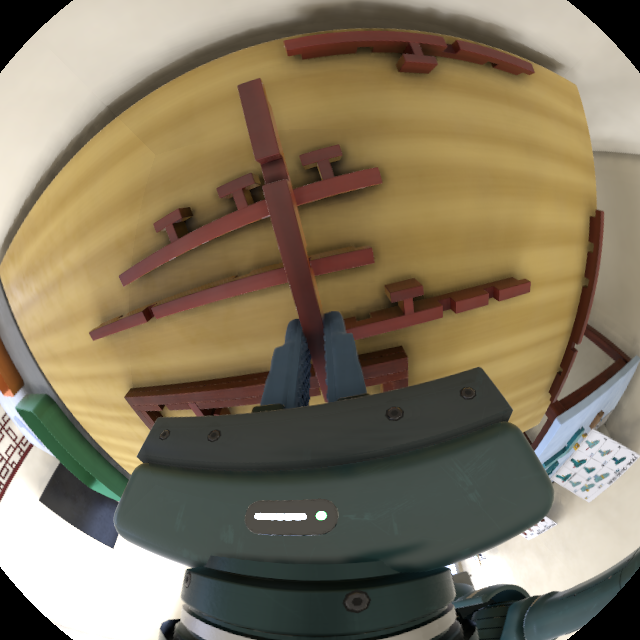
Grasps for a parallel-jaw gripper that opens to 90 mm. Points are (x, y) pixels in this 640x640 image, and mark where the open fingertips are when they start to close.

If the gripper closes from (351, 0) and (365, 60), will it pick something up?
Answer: No

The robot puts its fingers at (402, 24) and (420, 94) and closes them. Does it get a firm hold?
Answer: Yes

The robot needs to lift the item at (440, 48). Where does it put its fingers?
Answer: [[429, 30], [445, 71]]

